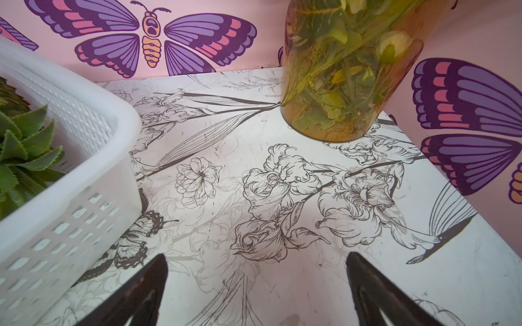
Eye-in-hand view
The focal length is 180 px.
<question>If we only count the gripper's forward direction, how far is the white perforated basket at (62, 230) from the fingertips (millimetres)?</question>
<answer>22 mm.</answer>
<question>Left of the end effector or right of it, where's the white perforated basket?</question>
<answer>Left.</answer>
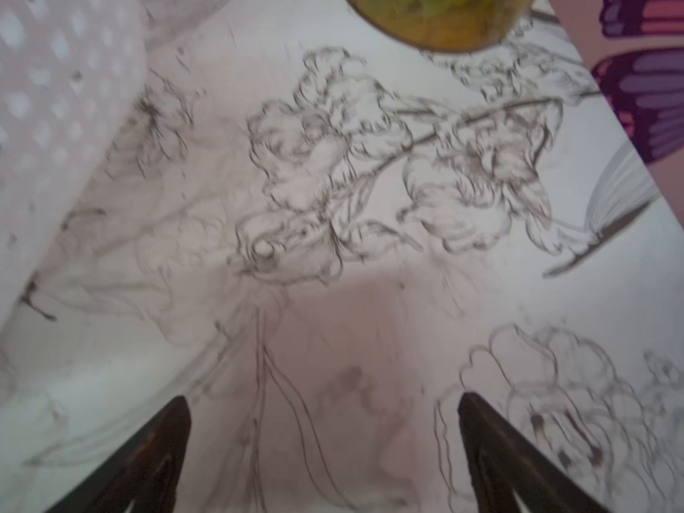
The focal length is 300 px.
<question>If we only count the gripper's forward direction, how far is the white perforated basket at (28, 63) from the fingertips (millimetres)?</question>
<answer>36 mm.</answer>
<question>Left of the end effector or right of it, where's the white perforated basket?</question>
<answer>Left.</answer>
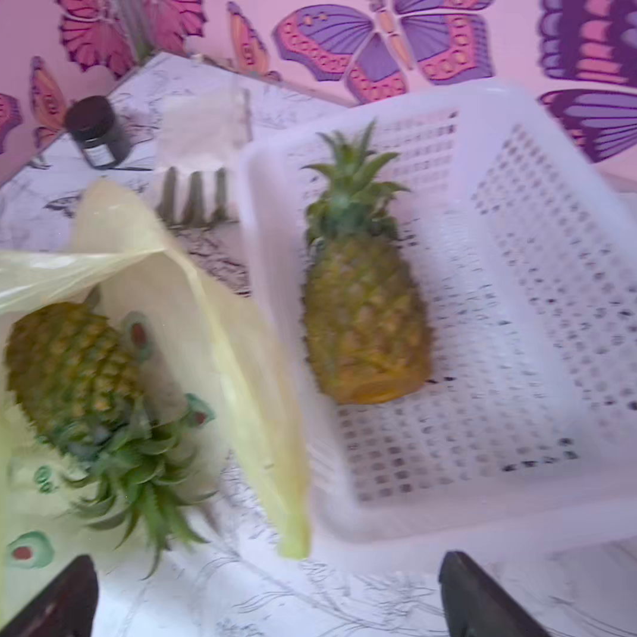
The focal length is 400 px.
<question>If we only count the gripper's forward direction, how far is the white perforated basket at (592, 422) from the fingertips (millimetres)?</question>
<answer>195 mm.</answer>
<question>Left of the end effector or right of it, where's the white perforated basket?</question>
<answer>Right.</answer>
